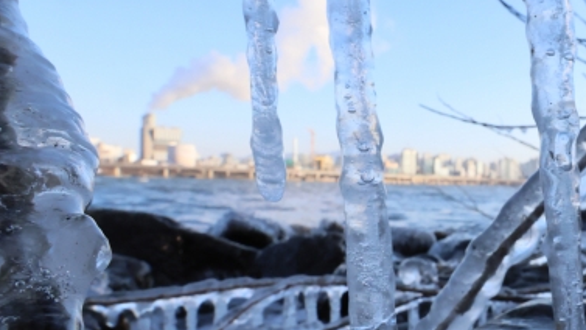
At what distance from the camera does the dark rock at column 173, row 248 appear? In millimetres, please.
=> 1678 mm.
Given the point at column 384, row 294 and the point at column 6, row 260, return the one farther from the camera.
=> The point at column 384, row 294.
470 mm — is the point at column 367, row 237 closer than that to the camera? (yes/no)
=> Yes.
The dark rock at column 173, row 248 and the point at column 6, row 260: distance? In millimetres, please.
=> 1437 mm.
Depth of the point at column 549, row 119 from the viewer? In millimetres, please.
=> 350 mm.
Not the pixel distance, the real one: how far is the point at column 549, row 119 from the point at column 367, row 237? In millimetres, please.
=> 118 mm.
